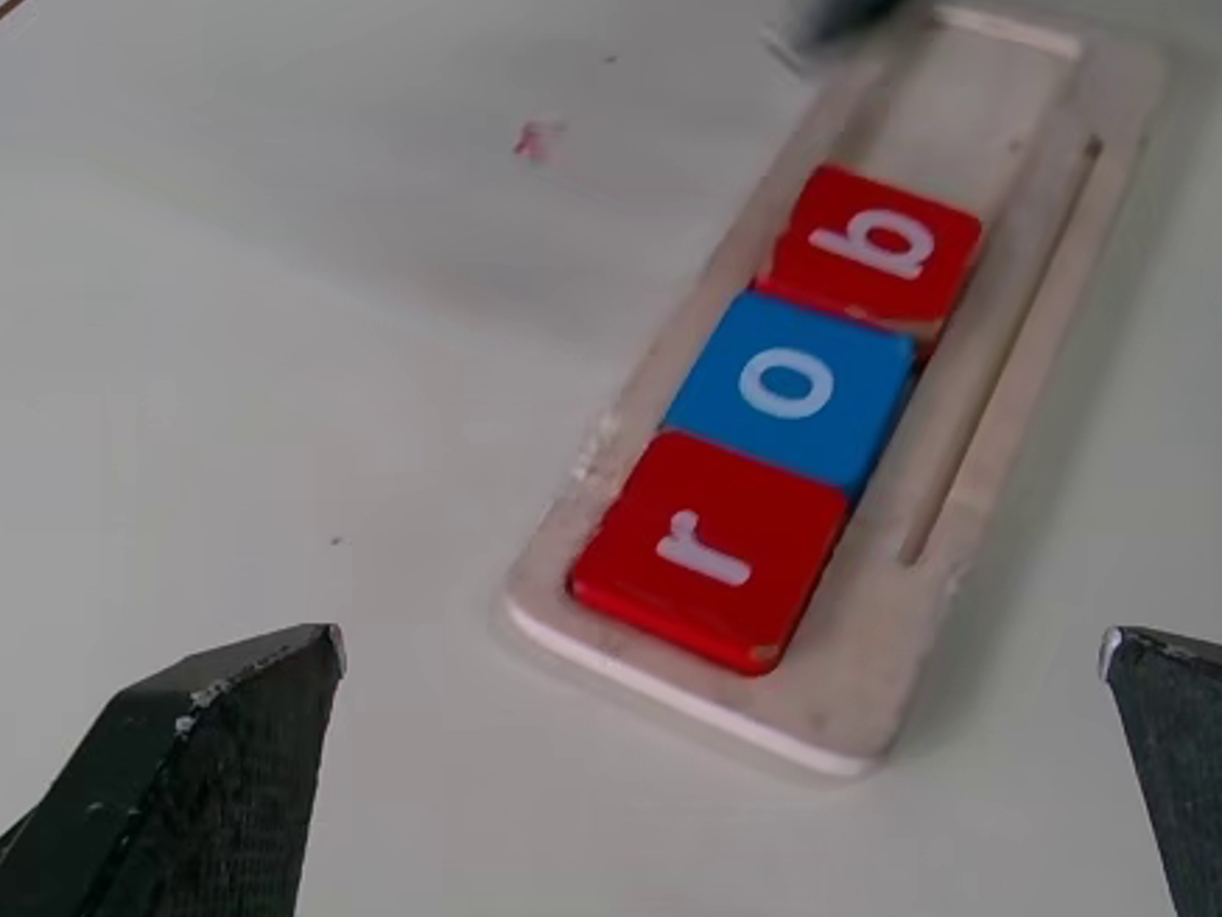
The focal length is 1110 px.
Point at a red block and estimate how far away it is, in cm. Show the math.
Location: (711, 549)
Edges: (612, 505), (812, 592)
Size in the image = √((812 - 612)² + (592 - 505)²) = 218 px
Actual size ≈ 3.2 cm
Distance from the camera = focal length × actual size / size in the image = 1110 × 3.2 / 218 = 16.3 cm
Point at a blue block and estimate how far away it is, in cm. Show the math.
Location: (798, 390)
Edges: (702, 350), (893, 421)
Size in the image = √((893 - 702)² + (421 - 350)²) = 204 px
Actual size ≈ 3.2 cm
Distance from the camera = focal length × actual size / size in the image = 1110 × 3.2 / 204 = 17.4 cm
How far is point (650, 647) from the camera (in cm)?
15.9
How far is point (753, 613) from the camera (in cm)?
15.5
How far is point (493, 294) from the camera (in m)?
0.200
